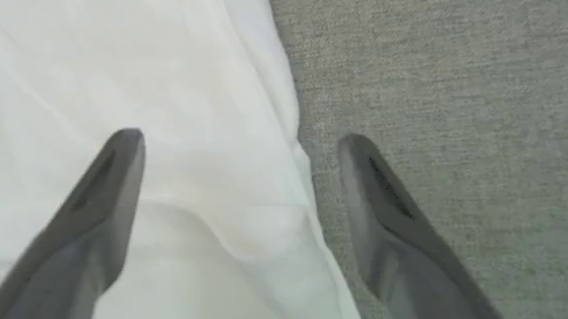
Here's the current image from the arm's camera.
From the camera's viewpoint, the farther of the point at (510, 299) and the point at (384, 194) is the point at (510, 299).
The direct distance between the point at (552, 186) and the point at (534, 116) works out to 0.019 metres.
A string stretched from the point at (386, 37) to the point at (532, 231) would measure 0.065 metres.
